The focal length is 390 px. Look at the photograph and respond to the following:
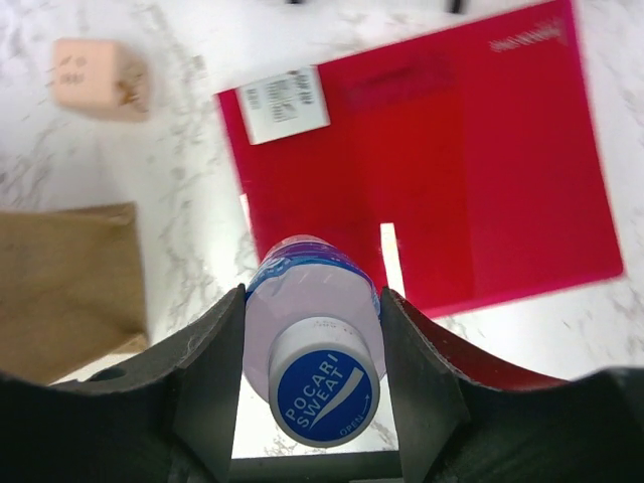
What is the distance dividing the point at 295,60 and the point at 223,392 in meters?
0.329

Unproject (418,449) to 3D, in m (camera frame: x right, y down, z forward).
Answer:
(0.024, 0.051, 0.097)

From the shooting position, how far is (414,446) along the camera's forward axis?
10.1 centimetres

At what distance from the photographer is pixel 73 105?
33.0 cm

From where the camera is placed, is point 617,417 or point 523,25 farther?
point 523,25

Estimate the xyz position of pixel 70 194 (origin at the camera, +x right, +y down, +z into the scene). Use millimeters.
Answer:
(-248, -47, 388)

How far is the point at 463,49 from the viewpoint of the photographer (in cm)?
33.8

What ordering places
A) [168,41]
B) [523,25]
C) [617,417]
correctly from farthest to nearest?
[168,41]
[523,25]
[617,417]

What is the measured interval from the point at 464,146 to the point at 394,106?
0.071 m

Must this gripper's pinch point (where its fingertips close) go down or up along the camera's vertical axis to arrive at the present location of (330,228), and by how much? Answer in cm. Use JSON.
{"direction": "up", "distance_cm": 3.3}

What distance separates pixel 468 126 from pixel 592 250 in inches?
6.03

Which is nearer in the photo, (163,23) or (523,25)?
(523,25)

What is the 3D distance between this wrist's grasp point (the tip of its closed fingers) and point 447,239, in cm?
23.4

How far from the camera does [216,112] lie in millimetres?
371

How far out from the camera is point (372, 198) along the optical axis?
1.166ft

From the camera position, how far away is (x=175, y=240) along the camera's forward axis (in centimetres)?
37.8

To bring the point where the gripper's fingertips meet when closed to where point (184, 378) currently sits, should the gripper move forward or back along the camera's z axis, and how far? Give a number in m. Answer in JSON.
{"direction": "back", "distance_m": 0.071}

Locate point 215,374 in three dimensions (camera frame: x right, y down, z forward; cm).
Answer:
(-2.7, 3.4, 10.0)

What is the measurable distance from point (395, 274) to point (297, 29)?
0.795ft

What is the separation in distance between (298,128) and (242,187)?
0.075 meters

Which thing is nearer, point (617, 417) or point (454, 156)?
point (617, 417)

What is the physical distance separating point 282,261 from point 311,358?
4.7 centimetres

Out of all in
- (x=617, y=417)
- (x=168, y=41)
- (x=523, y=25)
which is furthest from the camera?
(x=168, y=41)

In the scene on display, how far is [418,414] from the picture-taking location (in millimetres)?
96

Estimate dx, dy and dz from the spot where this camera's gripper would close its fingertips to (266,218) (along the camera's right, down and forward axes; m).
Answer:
(-0.048, -0.043, 0.218)

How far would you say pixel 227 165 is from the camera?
14.61 inches

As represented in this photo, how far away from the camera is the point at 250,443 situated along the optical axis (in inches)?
14.90
